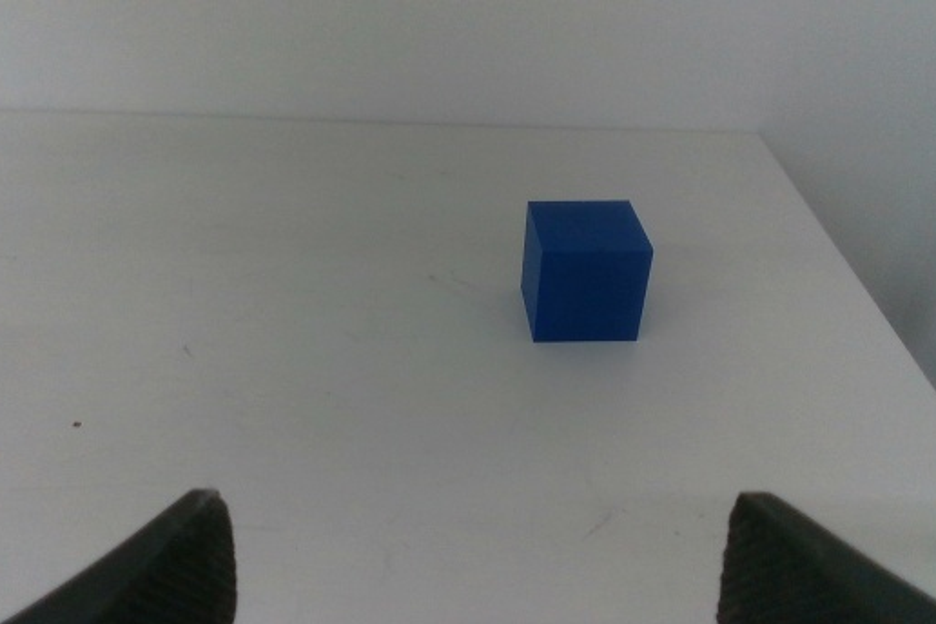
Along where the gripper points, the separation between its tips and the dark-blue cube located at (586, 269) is 262 millimetres.
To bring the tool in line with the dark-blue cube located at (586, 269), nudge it right.
